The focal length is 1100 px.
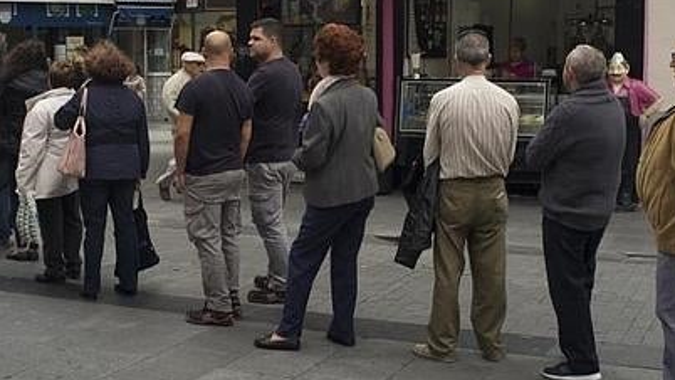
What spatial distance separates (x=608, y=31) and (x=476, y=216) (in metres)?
7.46

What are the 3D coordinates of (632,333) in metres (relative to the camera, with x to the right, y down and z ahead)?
(1.75, 0.85, 6.66)

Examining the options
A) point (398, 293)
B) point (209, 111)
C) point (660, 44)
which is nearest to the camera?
point (209, 111)

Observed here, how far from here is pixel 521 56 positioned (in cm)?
1286

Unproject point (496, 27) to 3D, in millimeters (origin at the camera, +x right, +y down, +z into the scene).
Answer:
(1931, -1978, 13529)

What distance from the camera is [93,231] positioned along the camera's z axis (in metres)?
7.16

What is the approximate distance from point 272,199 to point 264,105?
611 millimetres

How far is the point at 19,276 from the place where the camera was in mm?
8042

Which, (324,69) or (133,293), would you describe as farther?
(133,293)

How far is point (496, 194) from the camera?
5895mm

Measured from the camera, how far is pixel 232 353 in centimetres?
604

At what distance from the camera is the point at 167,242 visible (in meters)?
9.51

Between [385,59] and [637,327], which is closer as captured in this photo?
[637,327]

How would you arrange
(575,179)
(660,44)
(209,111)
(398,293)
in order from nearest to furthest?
(575,179) < (209,111) < (398,293) < (660,44)

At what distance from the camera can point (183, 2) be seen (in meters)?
26.5

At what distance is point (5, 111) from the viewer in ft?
27.6

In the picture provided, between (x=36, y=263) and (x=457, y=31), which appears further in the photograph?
(x=457, y=31)

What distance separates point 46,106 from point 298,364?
3.04 metres

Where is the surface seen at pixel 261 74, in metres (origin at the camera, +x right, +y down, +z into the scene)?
(-0.48, -0.73, 6.92)

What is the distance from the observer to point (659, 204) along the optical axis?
16.1ft

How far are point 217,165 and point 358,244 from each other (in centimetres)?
101

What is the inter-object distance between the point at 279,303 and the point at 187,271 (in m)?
1.32

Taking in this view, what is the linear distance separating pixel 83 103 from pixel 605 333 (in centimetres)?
358
